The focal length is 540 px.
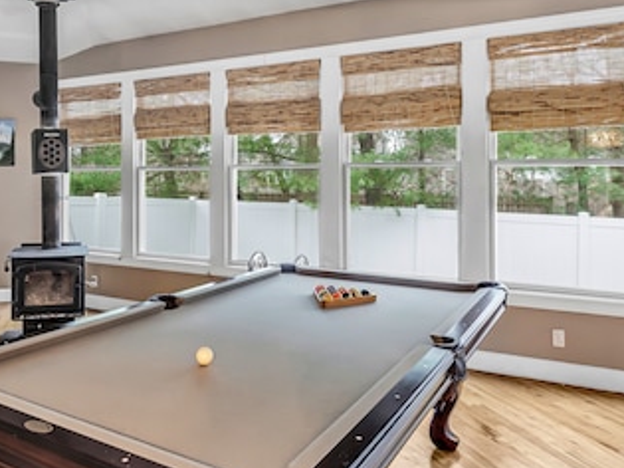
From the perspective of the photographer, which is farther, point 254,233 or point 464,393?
point 254,233

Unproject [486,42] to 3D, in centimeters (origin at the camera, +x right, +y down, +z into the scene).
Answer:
(118, -133, 379)

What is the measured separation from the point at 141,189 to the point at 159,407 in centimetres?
408

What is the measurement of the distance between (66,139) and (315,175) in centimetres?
203

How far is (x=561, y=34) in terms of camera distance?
11.9ft

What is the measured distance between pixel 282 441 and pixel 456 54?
331 cm

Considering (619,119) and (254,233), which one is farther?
(254,233)

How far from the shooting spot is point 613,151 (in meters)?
3.67

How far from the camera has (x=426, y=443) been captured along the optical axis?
2.92 m

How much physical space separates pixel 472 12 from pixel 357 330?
2.68 metres

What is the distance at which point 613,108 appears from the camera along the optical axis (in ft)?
11.7

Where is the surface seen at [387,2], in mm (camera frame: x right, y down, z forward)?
(544, -1728, 3988)

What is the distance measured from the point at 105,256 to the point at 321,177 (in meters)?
2.43

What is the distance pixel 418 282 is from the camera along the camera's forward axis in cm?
291

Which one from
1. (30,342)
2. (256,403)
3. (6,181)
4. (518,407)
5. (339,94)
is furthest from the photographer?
(6,181)

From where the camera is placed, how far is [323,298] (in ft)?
8.13

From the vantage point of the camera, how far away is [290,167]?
14.8 feet

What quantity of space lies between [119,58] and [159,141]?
92 cm

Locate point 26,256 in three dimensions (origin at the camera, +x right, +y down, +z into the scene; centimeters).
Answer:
(-216, 17, 388)

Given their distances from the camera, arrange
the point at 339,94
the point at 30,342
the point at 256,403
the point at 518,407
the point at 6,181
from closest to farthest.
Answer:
the point at 256,403, the point at 30,342, the point at 518,407, the point at 339,94, the point at 6,181

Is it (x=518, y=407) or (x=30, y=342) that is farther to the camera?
(x=518, y=407)

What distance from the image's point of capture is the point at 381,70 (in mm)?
4084

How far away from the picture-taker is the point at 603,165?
3.70 m
